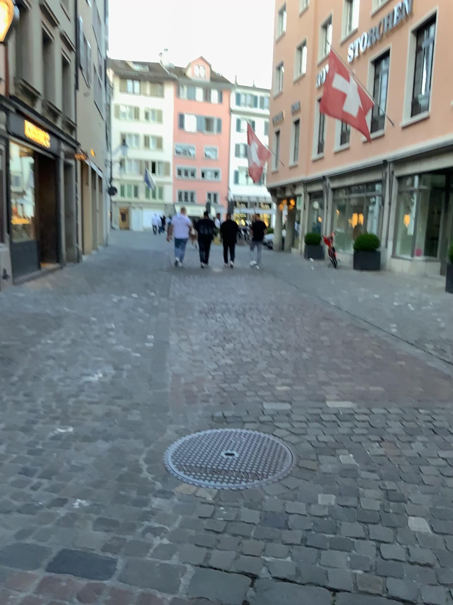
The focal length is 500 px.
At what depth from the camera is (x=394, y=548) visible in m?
1.96

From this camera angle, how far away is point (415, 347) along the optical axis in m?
4.68

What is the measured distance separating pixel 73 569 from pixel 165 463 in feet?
2.89

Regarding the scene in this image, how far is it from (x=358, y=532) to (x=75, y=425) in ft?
6.04

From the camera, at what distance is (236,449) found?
2812mm

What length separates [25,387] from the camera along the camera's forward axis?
3.65 metres

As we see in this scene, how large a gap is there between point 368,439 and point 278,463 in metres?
0.66

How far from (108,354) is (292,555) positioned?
288cm

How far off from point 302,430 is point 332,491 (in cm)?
75

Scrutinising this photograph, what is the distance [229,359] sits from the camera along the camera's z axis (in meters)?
4.43

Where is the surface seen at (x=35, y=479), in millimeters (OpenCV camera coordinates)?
(-931, 899, 2463)

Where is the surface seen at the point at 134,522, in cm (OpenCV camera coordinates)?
(-38, 95, 212)

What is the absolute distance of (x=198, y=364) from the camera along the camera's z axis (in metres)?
4.33

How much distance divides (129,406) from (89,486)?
1130mm

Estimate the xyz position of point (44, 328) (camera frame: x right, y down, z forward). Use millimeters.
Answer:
(-1731, 312, 4820)

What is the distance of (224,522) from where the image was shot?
2.14m

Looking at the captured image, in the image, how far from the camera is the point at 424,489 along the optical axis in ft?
8.00

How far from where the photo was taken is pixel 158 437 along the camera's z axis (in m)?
3.02
